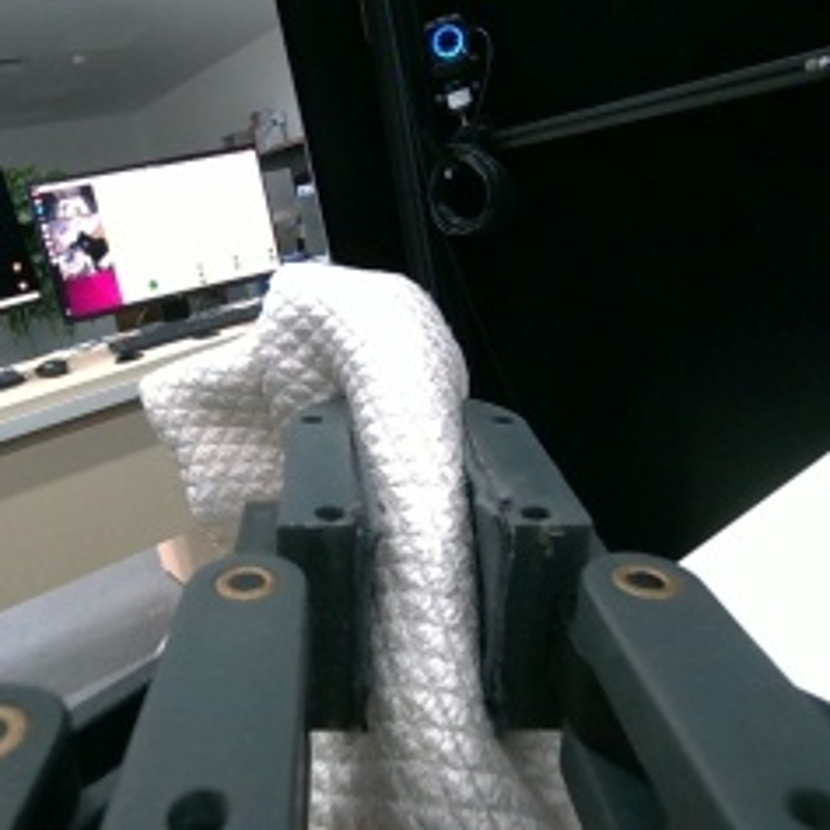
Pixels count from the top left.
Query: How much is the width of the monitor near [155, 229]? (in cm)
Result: 34.6 cm wide.
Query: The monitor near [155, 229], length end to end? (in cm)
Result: Roughly 59.0 cm at its longest.
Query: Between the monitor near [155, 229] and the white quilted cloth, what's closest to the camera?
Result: The white quilted cloth is closest.
